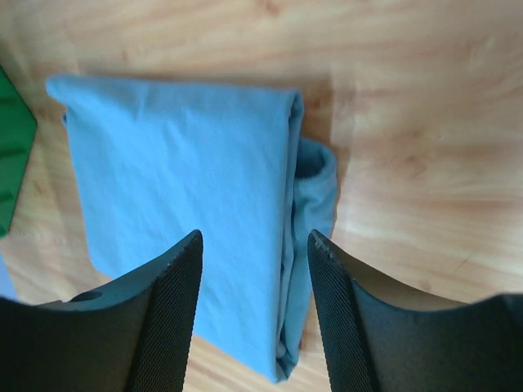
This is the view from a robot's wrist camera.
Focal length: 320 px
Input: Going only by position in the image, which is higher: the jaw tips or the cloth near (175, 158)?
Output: The cloth near (175, 158)
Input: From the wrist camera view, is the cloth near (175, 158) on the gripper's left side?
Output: Yes
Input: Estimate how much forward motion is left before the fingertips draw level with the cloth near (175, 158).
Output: 0.09 metres
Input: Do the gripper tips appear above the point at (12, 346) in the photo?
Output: Yes
